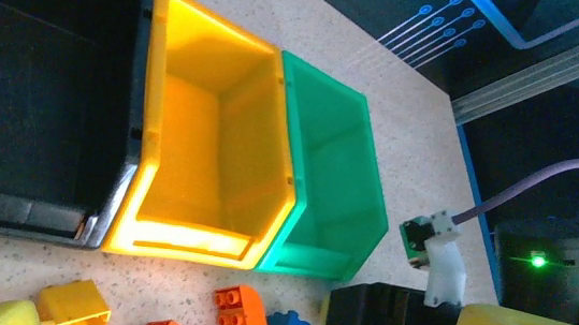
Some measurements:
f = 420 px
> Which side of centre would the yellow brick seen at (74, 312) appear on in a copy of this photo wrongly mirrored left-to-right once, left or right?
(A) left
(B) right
(B) right
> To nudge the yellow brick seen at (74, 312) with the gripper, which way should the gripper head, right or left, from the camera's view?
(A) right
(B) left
(B) left
